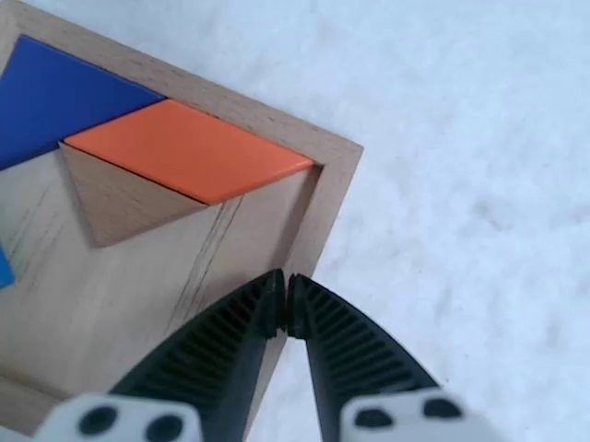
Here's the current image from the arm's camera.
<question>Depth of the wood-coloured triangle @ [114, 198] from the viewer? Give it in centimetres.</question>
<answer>Maybe 12.5 cm.</answer>
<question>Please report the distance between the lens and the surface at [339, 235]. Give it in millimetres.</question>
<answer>Depth: 132 mm.</answer>
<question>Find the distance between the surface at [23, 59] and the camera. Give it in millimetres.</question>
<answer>Roughly 124 mm.</answer>
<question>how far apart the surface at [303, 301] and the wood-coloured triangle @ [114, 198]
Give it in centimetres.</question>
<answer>Best guess: 6.5 cm.</answer>
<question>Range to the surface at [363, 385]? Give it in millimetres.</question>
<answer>Approximately 82 mm.</answer>
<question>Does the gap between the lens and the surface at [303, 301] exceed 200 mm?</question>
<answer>no</answer>
